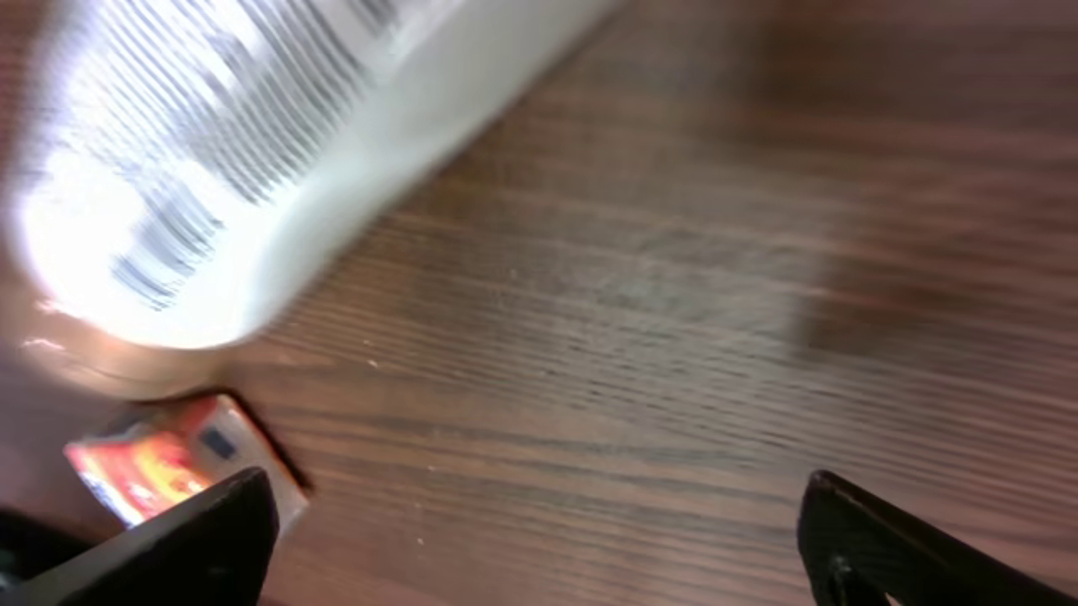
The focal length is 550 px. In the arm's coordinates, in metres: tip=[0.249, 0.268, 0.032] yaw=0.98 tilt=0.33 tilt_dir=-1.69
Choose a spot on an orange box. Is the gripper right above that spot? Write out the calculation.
Orange box: at (160, 463)
Where the gripper would land: (586, 359)
Error right in the picture ~ -0.130 m
Error up in the picture ~ -0.057 m
Picture right, in the arm's axes = (cos(yaw), sin(yaw)) = (cos(0.98), sin(0.98)) = (0.557, 0.830)
Picture up, in the arm's axes = (-sin(yaw), cos(yaw)) = (-0.830, 0.557)
Move = error right * picture right + error up * picture up = -0.130 * (0.557, 0.830) + (-0.057) * (-0.830, 0.557) = (-0.025, -0.140) m
Target = tip + move = (0.249, 0.268) + (-0.025, -0.140) = (0.224, 0.128) m
Length of the move = sqrt((-0.025)**2 + (-0.140)**2) = 0.142 m
Lined up (within 0.02 m)? 0.142 >= 0.02, so no
